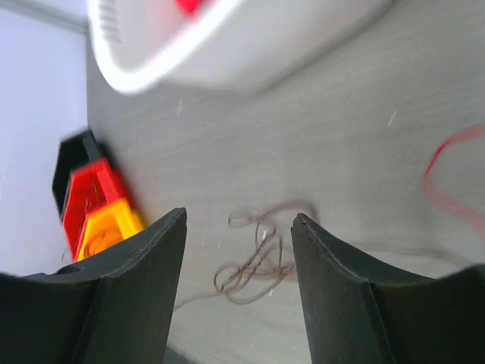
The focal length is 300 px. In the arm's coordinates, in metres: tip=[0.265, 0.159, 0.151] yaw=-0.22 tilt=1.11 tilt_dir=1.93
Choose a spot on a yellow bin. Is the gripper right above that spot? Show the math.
Yellow bin: at (111, 224)
Spot straight below the gripper: (367, 201)
Error right in the picture ≈ -0.436 m
Error up in the picture ≈ -0.070 m
Picture right, in the arm's axes = (cos(yaw), sin(yaw)) = (cos(-0.22), sin(-0.22)) = (0.976, -0.218)
Picture up, in the arm's axes = (-sin(yaw), cos(yaw)) = (0.218, 0.976)
Move = error right · picture right + error up · picture up = -0.436 · (0.976, -0.218) + (-0.070) · (0.218, 0.976) = (-0.441, 0.027) m
New position = tip + move = (0.265, 0.159) + (-0.441, 0.027) = (-0.176, 0.186) m
Length of the move = √((-0.441)² + 0.027²) = 0.442 m
Lined up (within 0.02 m)? 0.442 ≥ 0.02, so no
